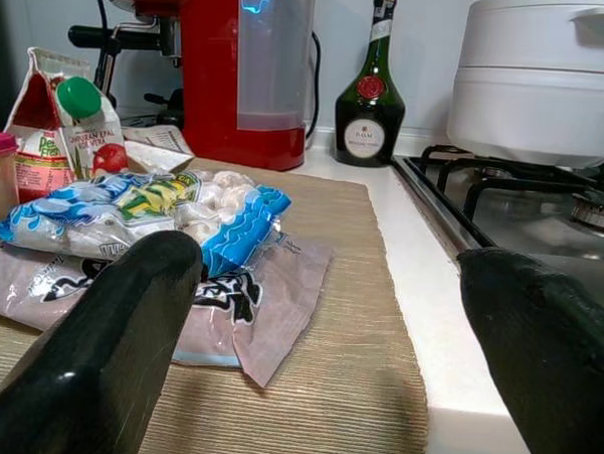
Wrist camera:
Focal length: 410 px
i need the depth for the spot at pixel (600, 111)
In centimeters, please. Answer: Approximately 40.2 cm
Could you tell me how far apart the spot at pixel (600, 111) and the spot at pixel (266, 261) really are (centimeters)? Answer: Approximately 39.9 cm
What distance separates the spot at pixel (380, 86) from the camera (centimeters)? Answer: Approximately 54.7 cm
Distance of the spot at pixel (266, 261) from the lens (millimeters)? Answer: Approximately 191 mm
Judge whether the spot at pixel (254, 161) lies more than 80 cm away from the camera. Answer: No
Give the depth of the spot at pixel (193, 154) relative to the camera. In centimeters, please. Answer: Approximately 47.4 cm
